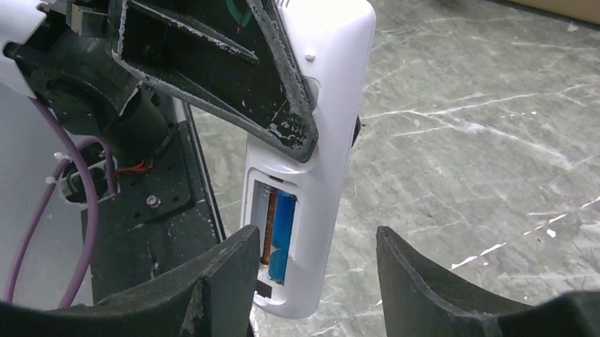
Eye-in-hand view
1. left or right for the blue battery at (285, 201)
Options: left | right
left
